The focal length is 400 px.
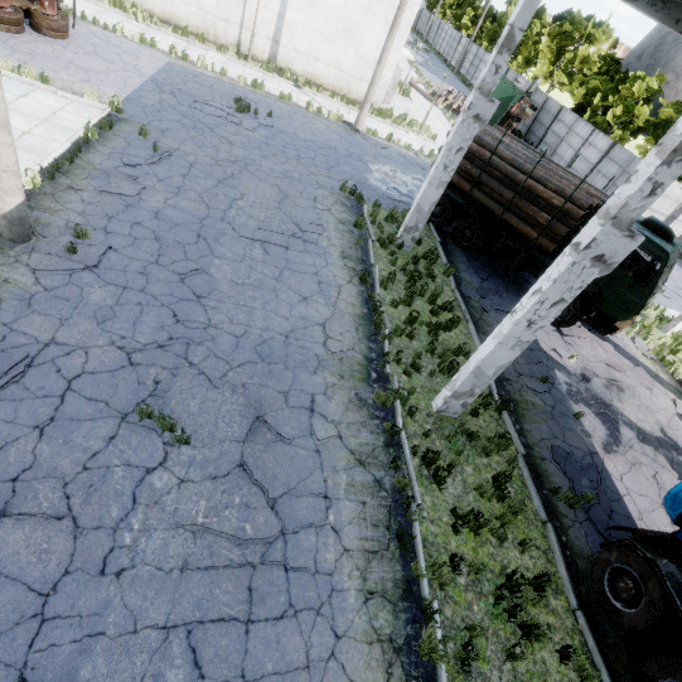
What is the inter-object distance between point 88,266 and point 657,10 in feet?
46.8

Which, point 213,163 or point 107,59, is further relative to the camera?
point 107,59

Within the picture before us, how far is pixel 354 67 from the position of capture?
24570 millimetres

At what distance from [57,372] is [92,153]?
7.86 metres

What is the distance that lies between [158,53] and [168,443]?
2039 cm

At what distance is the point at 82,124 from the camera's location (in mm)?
12234

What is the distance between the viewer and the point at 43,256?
26.6 feet

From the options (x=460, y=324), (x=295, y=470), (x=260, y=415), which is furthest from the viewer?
(x=460, y=324)

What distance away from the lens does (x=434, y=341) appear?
11.0m

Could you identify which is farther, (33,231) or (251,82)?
(251,82)

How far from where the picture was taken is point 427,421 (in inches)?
346

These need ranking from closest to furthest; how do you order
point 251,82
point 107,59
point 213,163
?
point 213,163 < point 107,59 < point 251,82

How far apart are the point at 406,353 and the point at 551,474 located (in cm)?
424

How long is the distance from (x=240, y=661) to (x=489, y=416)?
23.5 feet

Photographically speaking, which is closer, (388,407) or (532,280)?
(388,407)

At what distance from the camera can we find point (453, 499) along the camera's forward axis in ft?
24.9

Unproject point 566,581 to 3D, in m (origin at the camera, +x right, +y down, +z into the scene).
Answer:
(4.02, 4.31, 7.11)

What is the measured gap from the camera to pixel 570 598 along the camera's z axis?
6946 millimetres

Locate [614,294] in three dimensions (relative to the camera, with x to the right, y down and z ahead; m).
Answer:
(8.42, -1.41, 12.65)

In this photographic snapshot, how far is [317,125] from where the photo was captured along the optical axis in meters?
20.1

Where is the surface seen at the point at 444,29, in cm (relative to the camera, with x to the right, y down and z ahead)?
(1689, -5092, 6848)

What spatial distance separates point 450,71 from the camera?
2255 inches

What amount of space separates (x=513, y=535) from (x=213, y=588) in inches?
216
